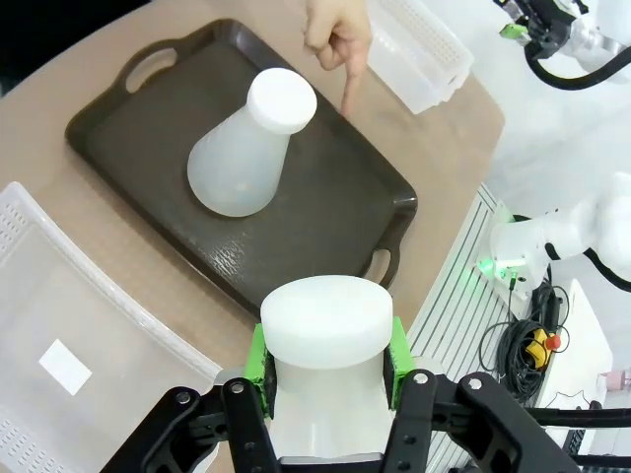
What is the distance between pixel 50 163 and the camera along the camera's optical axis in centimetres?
31.2

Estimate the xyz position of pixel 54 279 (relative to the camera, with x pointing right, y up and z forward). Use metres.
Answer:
(-0.262, -0.039, 0.294)

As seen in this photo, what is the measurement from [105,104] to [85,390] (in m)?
0.307

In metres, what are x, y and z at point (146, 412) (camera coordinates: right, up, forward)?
(-0.171, -0.174, 0.308)

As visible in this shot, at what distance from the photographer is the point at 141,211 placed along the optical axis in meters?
0.341

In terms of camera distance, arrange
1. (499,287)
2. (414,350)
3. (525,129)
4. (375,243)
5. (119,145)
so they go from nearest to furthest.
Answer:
(119,145)
(375,243)
(414,350)
(499,287)
(525,129)

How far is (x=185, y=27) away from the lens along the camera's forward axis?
0.418 meters

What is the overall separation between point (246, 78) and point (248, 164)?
0.205m

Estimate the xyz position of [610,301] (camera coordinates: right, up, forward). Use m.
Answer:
(1.739, -0.353, 1.571)

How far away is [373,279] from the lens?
0.466 meters

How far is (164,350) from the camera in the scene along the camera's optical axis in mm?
334

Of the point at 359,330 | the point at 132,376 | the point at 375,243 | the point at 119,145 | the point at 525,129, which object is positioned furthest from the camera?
the point at 525,129

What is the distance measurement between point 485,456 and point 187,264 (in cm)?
33.9

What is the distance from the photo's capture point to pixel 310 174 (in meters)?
0.452

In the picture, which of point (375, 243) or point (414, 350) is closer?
point (375, 243)

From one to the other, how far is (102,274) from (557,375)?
3.810ft

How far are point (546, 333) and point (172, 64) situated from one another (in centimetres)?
106.1

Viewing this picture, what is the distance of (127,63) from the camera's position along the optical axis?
0.336 metres

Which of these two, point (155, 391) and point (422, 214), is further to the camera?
point (422, 214)

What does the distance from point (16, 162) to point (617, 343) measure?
276.7cm

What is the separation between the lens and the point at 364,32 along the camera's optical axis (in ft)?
1.123

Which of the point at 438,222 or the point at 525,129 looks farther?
the point at 525,129

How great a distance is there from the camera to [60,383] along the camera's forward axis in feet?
0.897
